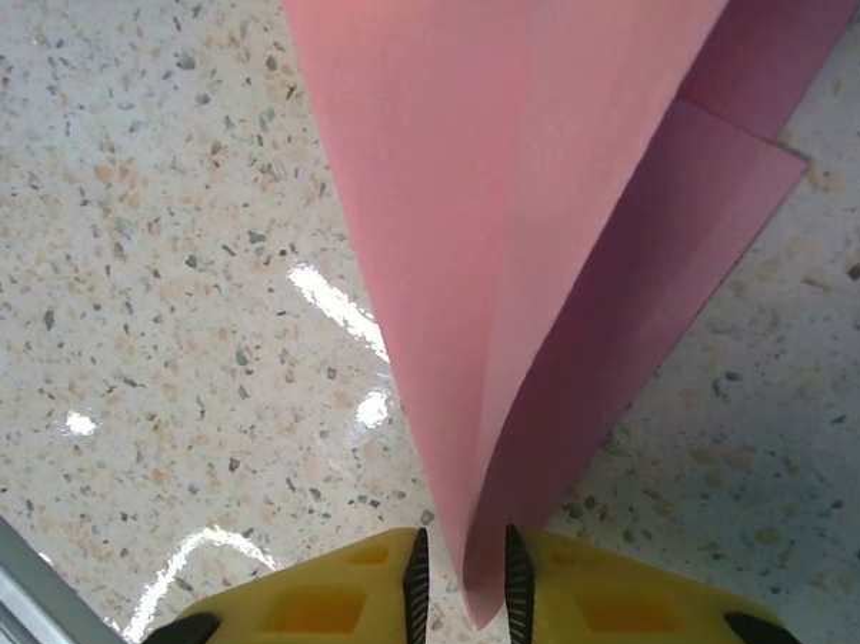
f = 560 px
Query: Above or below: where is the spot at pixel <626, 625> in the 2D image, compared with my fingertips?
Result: below
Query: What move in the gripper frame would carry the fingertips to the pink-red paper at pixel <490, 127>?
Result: 0.4 centimeters right, 6.4 centimeters up and 2.8 centimeters forward
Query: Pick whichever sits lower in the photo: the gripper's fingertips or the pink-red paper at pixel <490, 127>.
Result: the gripper's fingertips
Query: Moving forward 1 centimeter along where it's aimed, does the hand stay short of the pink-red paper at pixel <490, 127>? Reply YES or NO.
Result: YES
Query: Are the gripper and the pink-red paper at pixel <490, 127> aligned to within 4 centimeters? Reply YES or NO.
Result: NO
